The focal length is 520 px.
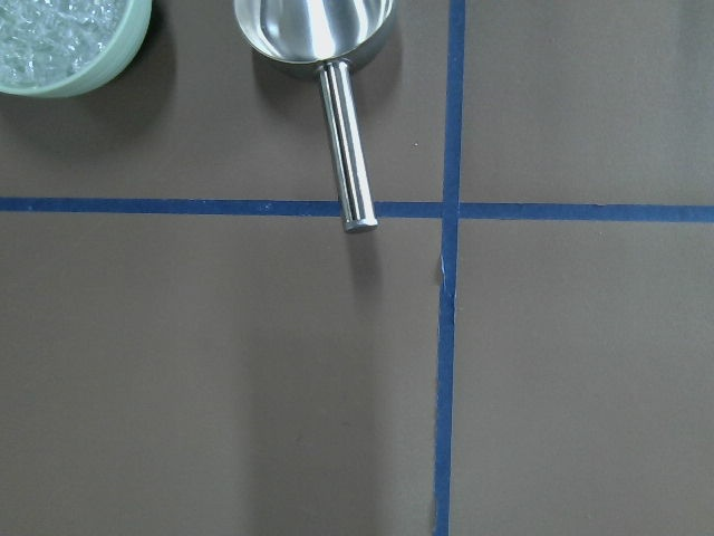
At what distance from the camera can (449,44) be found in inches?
12.77

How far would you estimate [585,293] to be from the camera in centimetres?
31.6

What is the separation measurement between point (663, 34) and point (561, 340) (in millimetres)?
195

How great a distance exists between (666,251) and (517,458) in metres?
0.155

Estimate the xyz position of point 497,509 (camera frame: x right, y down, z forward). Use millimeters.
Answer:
(87, 152, 322)

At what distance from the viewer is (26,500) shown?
35.8cm

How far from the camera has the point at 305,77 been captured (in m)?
0.306

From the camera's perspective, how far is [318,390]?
335mm

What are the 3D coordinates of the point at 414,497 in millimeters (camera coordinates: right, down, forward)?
(36, 147, 328)

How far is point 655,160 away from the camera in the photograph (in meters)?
0.311

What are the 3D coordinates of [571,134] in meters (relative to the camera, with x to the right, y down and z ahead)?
(0.131, -0.081, 0.316)

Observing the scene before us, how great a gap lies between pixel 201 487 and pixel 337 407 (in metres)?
0.108

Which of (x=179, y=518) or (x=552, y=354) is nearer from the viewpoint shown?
(x=552, y=354)

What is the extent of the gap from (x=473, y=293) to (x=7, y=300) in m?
0.320

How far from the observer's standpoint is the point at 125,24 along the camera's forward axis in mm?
288

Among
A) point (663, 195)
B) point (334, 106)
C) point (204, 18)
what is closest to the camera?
point (334, 106)

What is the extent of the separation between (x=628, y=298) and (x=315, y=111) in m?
0.228

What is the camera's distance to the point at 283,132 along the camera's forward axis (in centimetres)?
33.7

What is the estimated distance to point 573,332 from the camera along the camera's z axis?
316 millimetres

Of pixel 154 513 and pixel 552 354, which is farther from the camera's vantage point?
pixel 154 513

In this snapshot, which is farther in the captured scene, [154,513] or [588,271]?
[154,513]

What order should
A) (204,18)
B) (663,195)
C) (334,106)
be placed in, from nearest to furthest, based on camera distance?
(334,106), (663,195), (204,18)

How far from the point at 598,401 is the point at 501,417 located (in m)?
0.059
